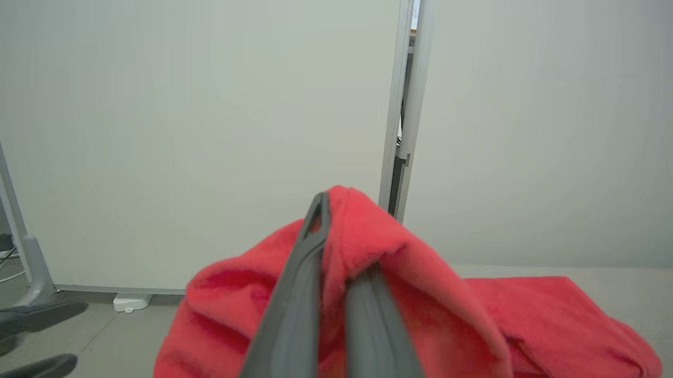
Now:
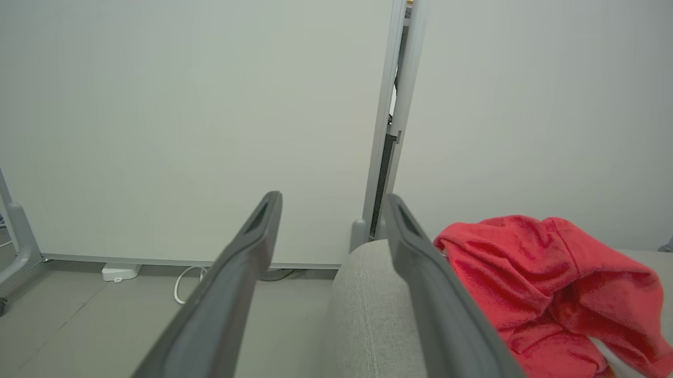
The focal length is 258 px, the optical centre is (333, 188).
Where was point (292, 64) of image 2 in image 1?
[301, 94]
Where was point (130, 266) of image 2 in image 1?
[140, 296]
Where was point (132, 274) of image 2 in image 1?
[143, 304]
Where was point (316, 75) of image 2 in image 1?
[324, 103]
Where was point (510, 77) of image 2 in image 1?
[515, 98]
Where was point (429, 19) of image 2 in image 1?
[433, 46]
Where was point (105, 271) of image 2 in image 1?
[116, 301]
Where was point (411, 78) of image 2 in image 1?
[417, 103]
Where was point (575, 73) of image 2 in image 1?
[580, 91]
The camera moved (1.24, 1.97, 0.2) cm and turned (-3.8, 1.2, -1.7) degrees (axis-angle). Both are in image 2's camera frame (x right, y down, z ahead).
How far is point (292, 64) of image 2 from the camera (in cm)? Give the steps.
Match in image 1: (301, 94)
Lens distortion: small
With the camera's turn undone = (301, 94) rotated by (3.8, -1.2, 1.7) degrees = (298, 73)
Shift in y = 73 - 64 = 9 px, too small to triangulate
Estimated depth: about 56.8 cm
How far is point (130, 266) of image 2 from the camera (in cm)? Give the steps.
Match in image 1: (140, 296)
Lens distortion: small
With the camera's turn undone = (140, 296) rotated by (3.8, -1.2, 1.7) degrees = (133, 272)
Shift in y = 272 - 266 = 6 px, too small to triangulate
Estimated depth: about 76.5 cm
